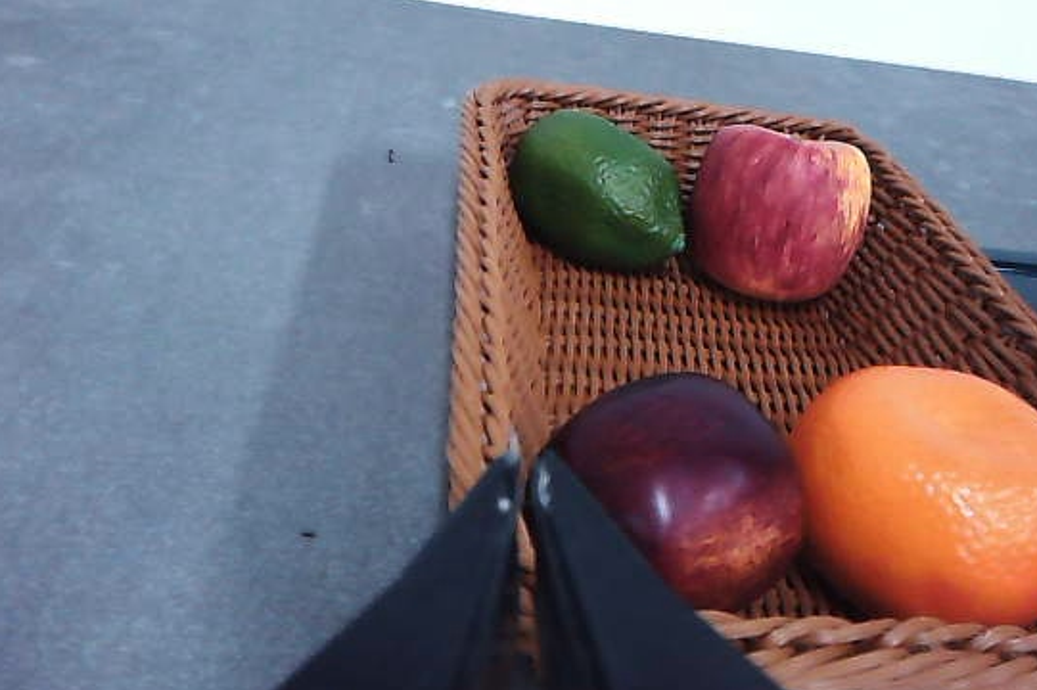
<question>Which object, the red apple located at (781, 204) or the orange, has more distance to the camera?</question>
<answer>the red apple</answer>
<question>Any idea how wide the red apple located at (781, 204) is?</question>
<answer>68 millimetres</answer>
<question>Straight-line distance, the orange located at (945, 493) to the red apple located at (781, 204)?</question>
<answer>147 millimetres</answer>
